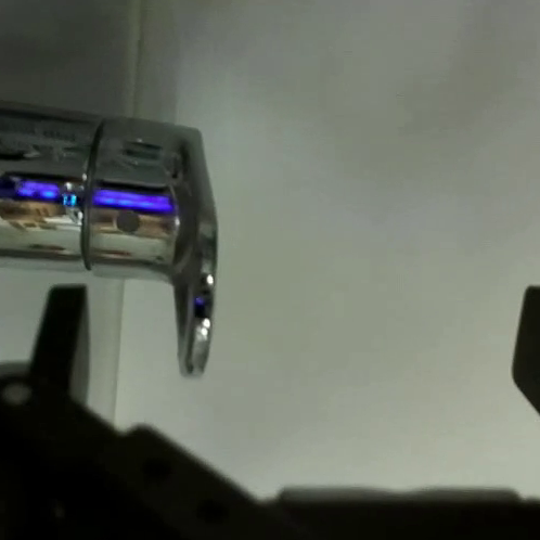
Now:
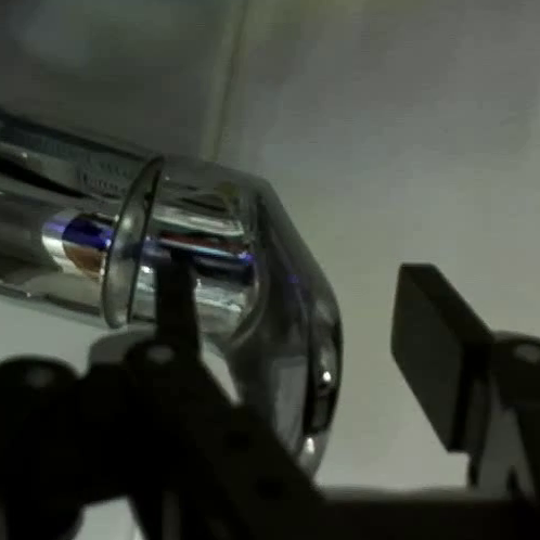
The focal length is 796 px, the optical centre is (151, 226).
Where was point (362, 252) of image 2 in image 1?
[271, 178]
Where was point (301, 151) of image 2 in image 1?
[210, 100]
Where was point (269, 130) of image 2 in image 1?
[180, 86]
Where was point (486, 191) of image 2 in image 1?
[364, 112]
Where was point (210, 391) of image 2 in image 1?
on the gripper
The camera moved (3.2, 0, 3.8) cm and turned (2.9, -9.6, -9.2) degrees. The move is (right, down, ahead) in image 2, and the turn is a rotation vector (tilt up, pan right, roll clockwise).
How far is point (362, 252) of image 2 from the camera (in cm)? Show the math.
Same point in image 1: (271, 178)
Lens distortion: small
Corrected for the turn = (271, 178) rotated by (-2.9, 9.6, 9.2) degrees = (415, 249)
Parallax in x = 415 − 362 = 53 px
Pixels from centre = 415 − 151 = 264 px
Depth = (focal length × move right − pixels from centre × move ahead) / parallax = (796 × 3.2 − 264 × 3.8) / 53 = (2547.2 − 1003.2) / 53 = 1544 / 53 = 29.1 cm
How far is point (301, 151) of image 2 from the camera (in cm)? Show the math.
Same point in image 1: (210, 100)
Lens distortion: small
Corrected for the turn = (210, 100) rotated by (-2.9, 9.6, 9.2) degrees = (363, 160)
Parallax in x = 363 − 301 = 62 px
Pixels from centre = 363 − 151 = 212 px
Depth = (focal length × move right − pixels from centre × move ahead) / parallax = (796 × 3.2 − 212 × 3.8) / 62 = (2547.2 − 805.6) / 62 = 1741.6 / 62 = 28.1 cm
